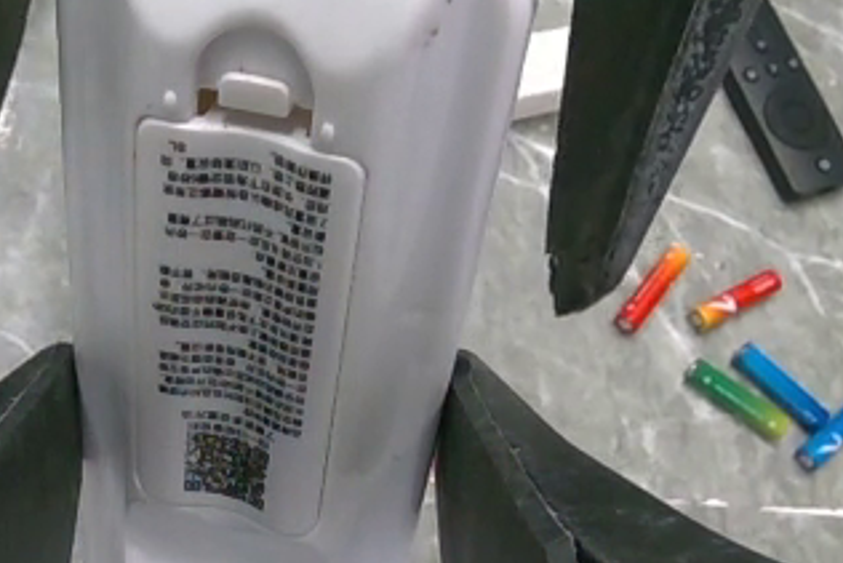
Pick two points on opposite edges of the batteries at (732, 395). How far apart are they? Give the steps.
True size ~ 4.6 cm
Edge pixels: (690, 365), (786, 433)
Size in the image = sqrt((786 - 690)**2 + (433 - 365)**2) = 118 px
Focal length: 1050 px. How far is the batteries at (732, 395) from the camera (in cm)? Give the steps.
Depth = focal length * true size / size in the image = 1050 * 4.6 / 118 = 40.9 cm
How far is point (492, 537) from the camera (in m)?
0.103
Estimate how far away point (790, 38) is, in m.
0.498
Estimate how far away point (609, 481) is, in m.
0.095
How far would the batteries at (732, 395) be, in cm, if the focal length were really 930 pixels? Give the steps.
Depth = focal length * true size / size in the image = 930 * 4.6 / 118 = 36.3 cm
